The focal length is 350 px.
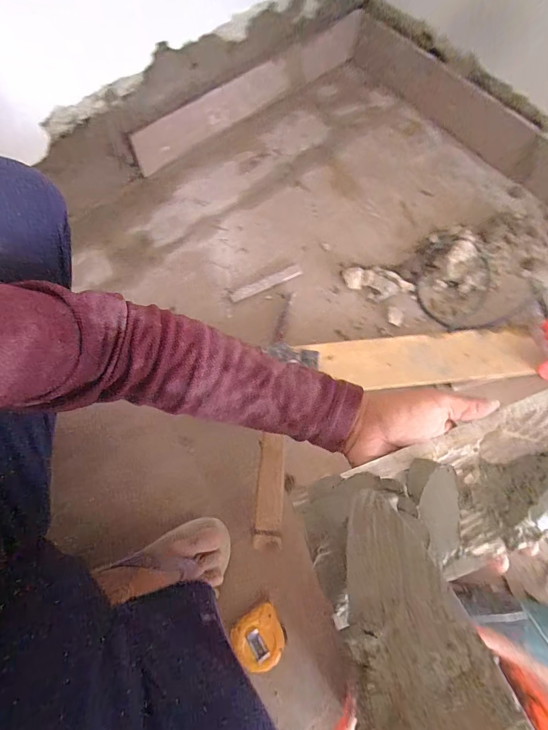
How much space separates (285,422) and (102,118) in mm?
612

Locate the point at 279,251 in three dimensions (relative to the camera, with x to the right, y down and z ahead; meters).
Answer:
(0.009, -0.219, 0.680)

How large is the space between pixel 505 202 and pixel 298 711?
0.934 metres

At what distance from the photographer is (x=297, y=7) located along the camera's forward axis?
0.693 meters

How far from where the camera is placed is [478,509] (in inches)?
10.68

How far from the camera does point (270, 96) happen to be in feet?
2.469

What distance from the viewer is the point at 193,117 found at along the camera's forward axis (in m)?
0.673

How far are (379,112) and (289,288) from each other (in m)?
0.478

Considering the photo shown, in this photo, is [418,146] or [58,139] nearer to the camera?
[58,139]

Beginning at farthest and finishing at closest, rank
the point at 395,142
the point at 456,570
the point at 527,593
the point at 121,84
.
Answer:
the point at 395,142 → the point at 121,84 → the point at 527,593 → the point at 456,570

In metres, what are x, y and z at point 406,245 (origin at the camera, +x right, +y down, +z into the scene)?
(0.251, -0.229, 0.685)

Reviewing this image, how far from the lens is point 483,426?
29.4 centimetres

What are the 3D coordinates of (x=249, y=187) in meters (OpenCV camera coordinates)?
(-0.051, -0.362, 0.721)

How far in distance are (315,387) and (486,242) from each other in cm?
59.8

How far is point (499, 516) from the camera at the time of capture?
26.8cm

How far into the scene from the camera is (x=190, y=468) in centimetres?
54.8

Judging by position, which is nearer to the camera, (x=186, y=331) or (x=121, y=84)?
(x=186, y=331)

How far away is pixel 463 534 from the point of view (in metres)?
0.264

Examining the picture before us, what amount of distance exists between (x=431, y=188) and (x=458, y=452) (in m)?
0.661

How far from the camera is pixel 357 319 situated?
2.114ft

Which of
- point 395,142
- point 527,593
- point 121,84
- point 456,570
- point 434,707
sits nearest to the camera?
point 434,707

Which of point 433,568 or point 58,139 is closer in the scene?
point 433,568

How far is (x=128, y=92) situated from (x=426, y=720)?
792 millimetres
